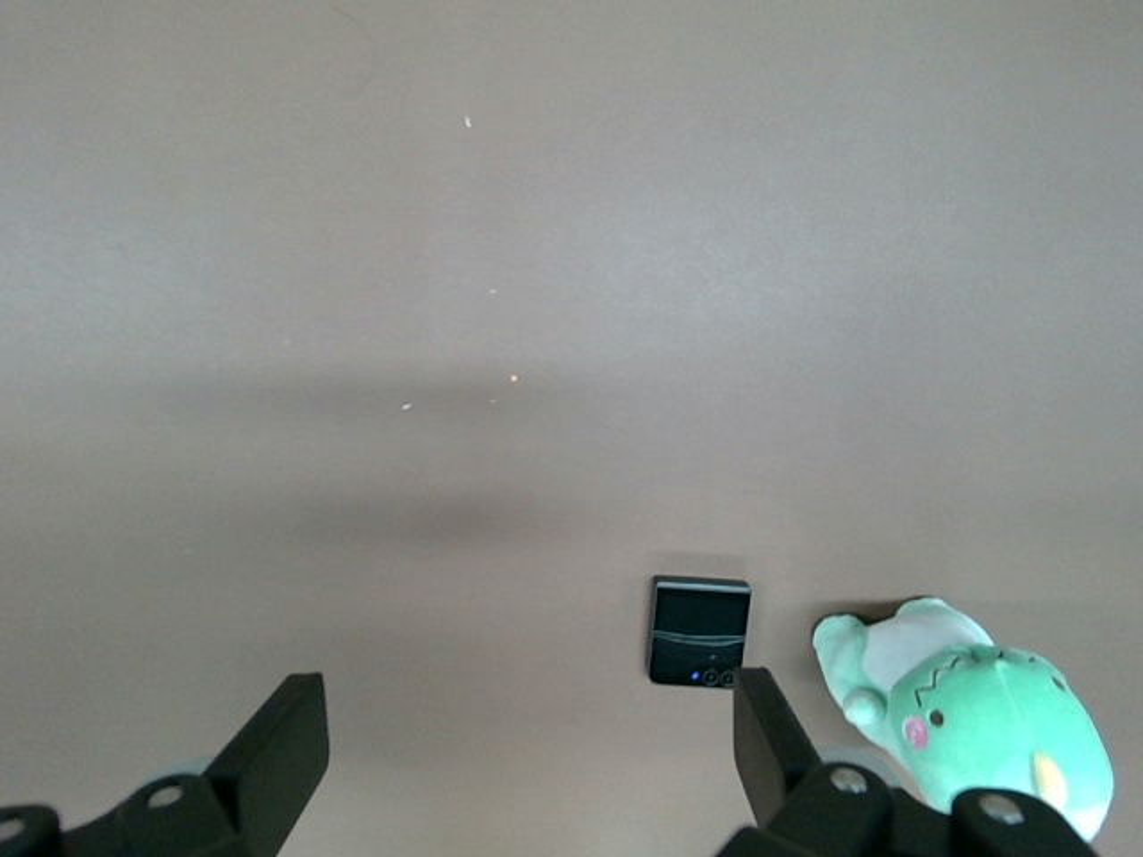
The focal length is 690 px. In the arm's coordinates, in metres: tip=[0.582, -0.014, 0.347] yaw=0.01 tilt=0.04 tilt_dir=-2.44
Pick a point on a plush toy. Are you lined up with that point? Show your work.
Plush toy: at (993, 723)
Where the gripper would land: (571, 445)
Error right in the image ≈ 0.221 m
Error up in the image ≈ -0.119 m
Image right, in the arm's axes = (cos(yaw), sin(yaw)) = (cos(0.01), sin(0.01)) = (1.000, 0.010)
Image up, in the arm's axes = (-sin(yaw), cos(yaw)) = (-0.010, 1.000)
Move = error right * image right + error up * image up = 0.221 * (1.000, 0.010) + (-0.119) * (-0.010, 1.000) = (0.222, -0.117) m
Target = tip + move = (0.582, -0.014) + (0.222, -0.117) = (0.804, -0.131) m
Length of the move = sqrt(0.222^2 + (-0.117)^2) = 0.251 m
Lined up (within 0.02 m)? 0.251 >= 0.02, so no
